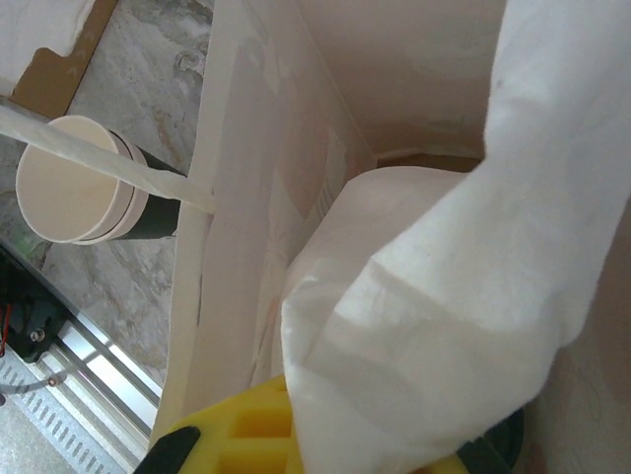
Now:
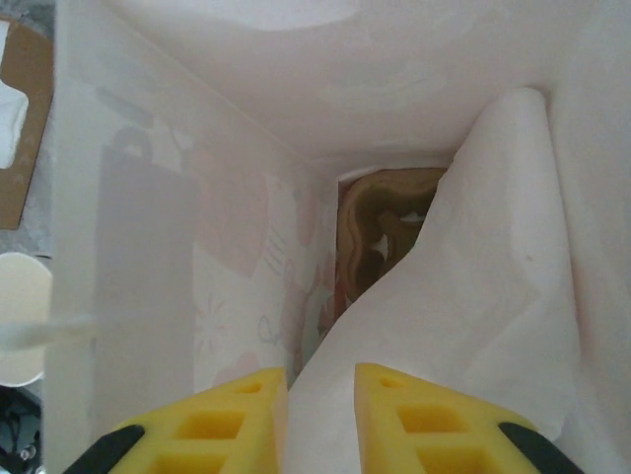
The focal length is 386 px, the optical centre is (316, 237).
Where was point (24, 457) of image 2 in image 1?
[33, 339]
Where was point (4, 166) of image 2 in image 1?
[62, 54]
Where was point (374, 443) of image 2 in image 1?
on the gripper
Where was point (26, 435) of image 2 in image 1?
[38, 319]
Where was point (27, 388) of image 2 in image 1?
[44, 276]
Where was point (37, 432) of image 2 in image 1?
[49, 318]
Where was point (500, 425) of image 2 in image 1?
on the gripper
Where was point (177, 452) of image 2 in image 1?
on the gripper
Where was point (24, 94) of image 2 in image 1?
out of view
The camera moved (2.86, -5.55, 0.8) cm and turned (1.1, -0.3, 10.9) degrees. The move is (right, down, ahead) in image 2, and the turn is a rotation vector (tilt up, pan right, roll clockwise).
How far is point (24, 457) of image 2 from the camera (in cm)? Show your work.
In image 1: (33, 339)
Lens distortion: small
Without the rotation = (33, 339) rotated by (-1.1, 0.3, -10.9) degrees = (59, 398)
Shift in y = 398 − 457 = -59 px
Pixels from centre = 398 − 237 = 161 px
Depth = (focal length × move down − pixels from centre × move ahead) / shift = (386 × (-5.55) − 161 × 0.8) / (-59) = (-2142.3 − 128.8) / (-59) = -2271.1 / (-59) = 38.5 cm
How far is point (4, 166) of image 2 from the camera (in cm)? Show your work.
In image 1: (62, 54)
Lens distortion: small
Without the rotation = (62, 54) rotated by (-1.1, 0.3, -10.9) degrees = (38, 114)
Shift in y = 114 − 166 = -52 px
Pixels from centre = 114 − 237 = -123 px
Depth = (focal length × move down − pixels from centre × move ahead) / shift = (386 × (-5.55) − (-123) × 0.8) / (-52) = (-2142.3 − (-98.4)) / (-52) = -2043.9 / (-52) = 39.3 cm
